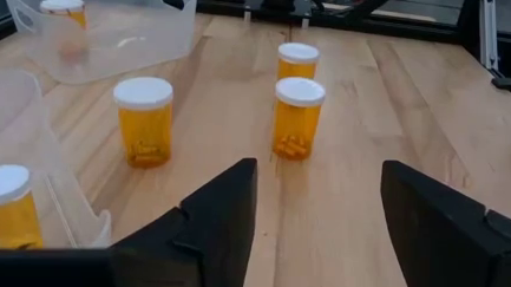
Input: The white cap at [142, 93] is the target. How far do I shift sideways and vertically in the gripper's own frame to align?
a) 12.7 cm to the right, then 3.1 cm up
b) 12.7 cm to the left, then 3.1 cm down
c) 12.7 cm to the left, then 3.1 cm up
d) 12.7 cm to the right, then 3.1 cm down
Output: b
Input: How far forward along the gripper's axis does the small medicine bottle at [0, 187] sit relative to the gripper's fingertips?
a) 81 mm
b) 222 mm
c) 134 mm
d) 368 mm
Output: a
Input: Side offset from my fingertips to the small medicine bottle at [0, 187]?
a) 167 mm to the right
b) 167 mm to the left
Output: b
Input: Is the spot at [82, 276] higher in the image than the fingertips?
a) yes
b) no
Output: b
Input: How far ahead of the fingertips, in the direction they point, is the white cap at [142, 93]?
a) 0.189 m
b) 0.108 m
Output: a
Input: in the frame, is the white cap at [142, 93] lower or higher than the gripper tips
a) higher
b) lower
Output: a
